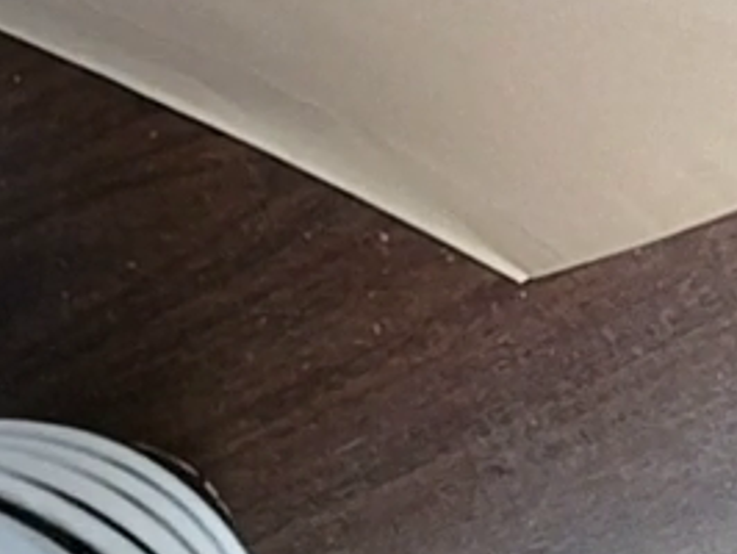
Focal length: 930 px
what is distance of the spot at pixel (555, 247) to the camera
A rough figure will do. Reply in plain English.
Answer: The picture puts the spot at pixel (555, 247) at a depth of 21 cm.
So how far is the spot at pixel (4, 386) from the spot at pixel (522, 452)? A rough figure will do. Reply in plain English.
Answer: The spot at pixel (4, 386) and the spot at pixel (522, 452) are 15 cm apart.
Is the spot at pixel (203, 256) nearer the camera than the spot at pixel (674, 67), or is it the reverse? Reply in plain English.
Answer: Comparing the spot at pixel (203, 256) and the spot at pixel (674, 67), the smaller distance from the camera belongs to the spot at pixel (674, 67).
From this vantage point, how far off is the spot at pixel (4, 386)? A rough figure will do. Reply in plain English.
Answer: From the lens, the spot at pixel (4, 386) is about 25 cm away.
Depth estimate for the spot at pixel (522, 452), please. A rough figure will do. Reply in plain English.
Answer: The spot at pixel (522, 452) sits 26 cm from the camera.
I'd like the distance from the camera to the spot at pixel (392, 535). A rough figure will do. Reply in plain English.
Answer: From the lens, the spot at pixel (392, 535) is about 25 cm away.
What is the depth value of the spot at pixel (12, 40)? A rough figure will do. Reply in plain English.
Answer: The z-distance from the camera to the spot at pixel (12, 40) is 26 cm.
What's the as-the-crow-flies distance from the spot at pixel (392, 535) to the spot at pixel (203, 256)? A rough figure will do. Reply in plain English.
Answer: The real-world distance between the spot at pixel (392, 535) and the spot at pixel (203, 256) is approximately 9 cm.
